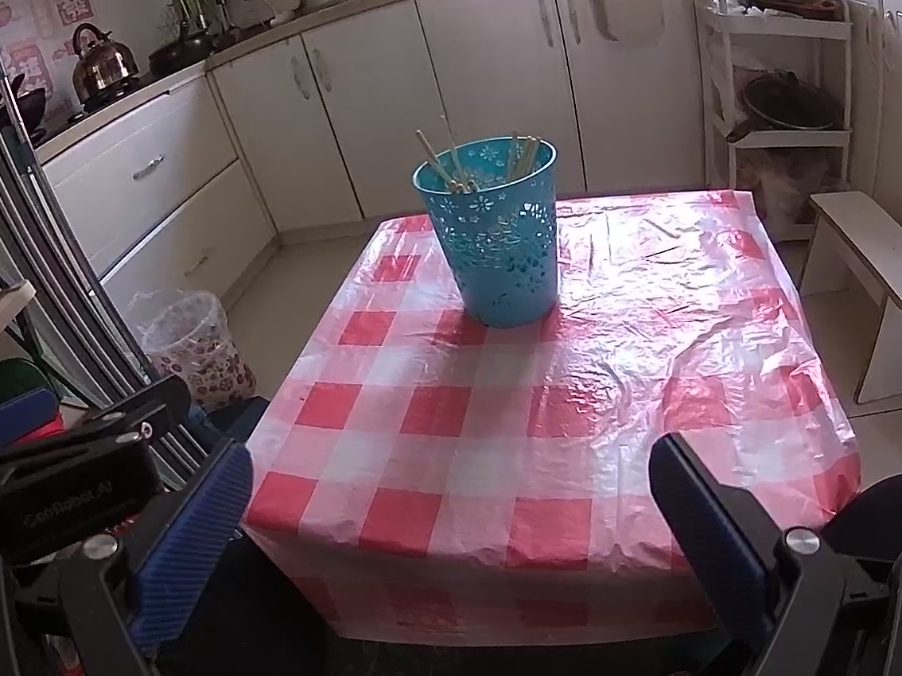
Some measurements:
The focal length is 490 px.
[request] if the fingers only open to 20 cm, is the teal perforated basket at (498, 235) narrow enough for them?
[reply] yep
[request] The red-and-white checked plastic cover at (580, 402) doesn't move. Which direction in the frame, up or down, does the teal perforated basket at (498, 235) have to travel to reach it?
[reply] down
